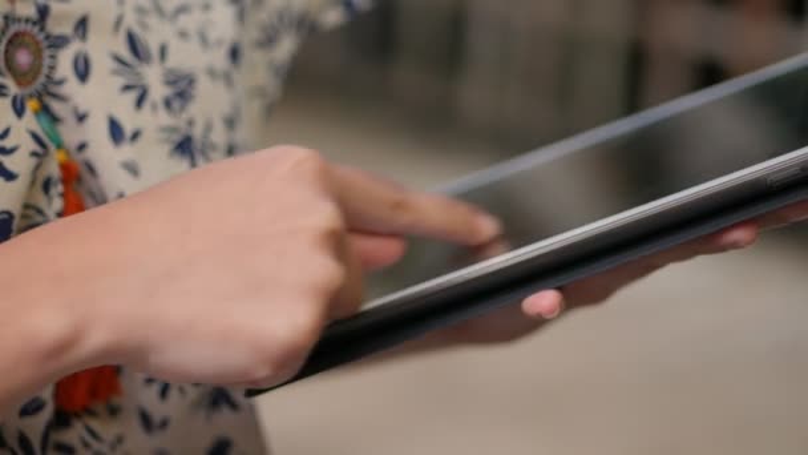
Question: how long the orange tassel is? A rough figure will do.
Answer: 4 inches

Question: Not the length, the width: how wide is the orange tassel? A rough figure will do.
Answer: 1 inch

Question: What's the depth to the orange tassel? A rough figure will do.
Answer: 24 inches

